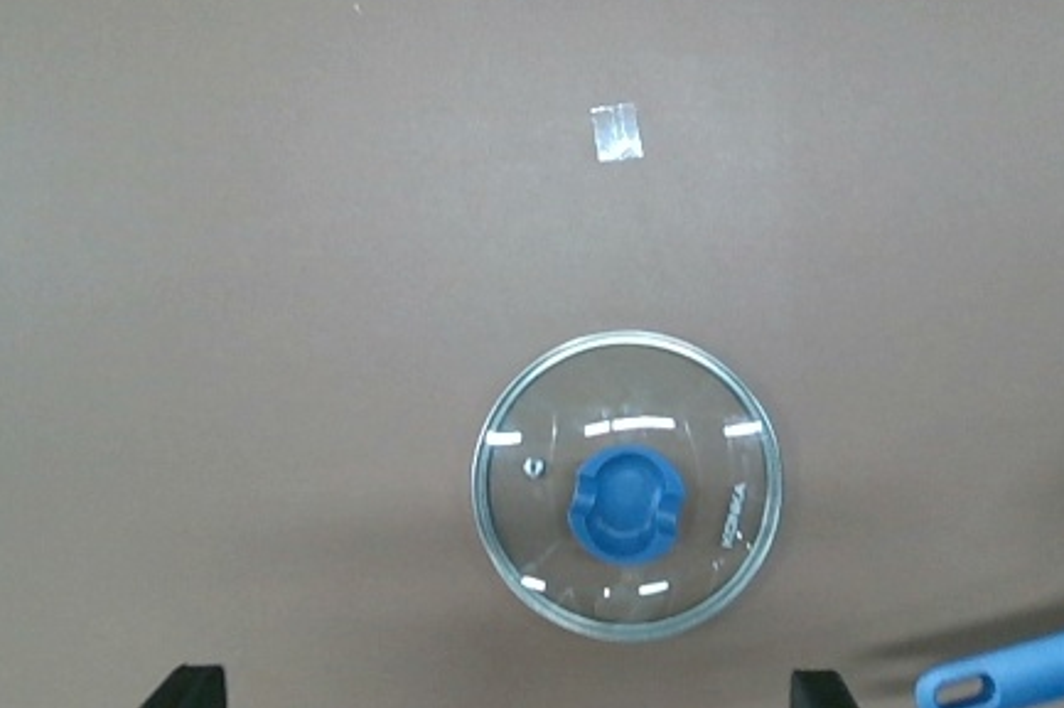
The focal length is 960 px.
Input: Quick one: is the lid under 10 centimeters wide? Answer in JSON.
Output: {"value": false}
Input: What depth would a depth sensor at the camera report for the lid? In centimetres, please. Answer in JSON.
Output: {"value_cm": 48.6}
